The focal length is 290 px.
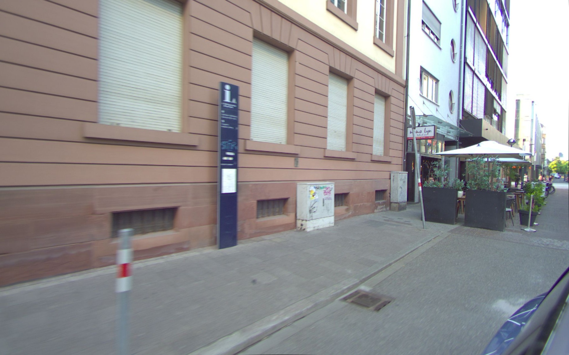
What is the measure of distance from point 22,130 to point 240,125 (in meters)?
3.23

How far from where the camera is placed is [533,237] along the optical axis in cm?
667

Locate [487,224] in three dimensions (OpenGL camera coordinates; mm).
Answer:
(5465, -1287, -7793)

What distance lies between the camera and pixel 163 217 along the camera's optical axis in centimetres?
483

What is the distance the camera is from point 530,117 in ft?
194

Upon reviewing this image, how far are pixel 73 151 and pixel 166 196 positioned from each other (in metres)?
1.36

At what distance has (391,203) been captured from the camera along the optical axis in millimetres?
10848

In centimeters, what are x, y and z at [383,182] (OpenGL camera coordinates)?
(360, -27, -1033)

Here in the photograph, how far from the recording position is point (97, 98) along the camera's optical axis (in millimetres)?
3965

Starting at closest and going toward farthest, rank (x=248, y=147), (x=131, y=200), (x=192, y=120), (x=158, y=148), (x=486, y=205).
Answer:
(x=131, y=200)
(x=158, y=148)
(x=192, y=120)
(x=248, y=147)
(x=486, y=205)

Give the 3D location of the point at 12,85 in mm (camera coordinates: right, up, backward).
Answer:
(-3040, 973, -3332)

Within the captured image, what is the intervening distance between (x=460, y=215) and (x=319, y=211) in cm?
610

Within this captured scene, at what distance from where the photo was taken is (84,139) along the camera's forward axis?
385 cm

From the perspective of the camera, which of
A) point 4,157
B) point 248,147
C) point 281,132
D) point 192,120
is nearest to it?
point 4,157

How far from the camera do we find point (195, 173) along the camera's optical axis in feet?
16.6

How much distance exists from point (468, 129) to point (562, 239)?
12621 millimetres

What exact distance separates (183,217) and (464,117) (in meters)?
20.4

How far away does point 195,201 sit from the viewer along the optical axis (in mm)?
4992

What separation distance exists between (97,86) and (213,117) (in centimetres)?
180

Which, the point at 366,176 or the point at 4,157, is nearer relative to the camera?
the point at 4,157

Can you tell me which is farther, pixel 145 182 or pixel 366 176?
pixel 366 176

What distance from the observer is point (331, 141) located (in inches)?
331

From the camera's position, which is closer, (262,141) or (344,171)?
(262,141)
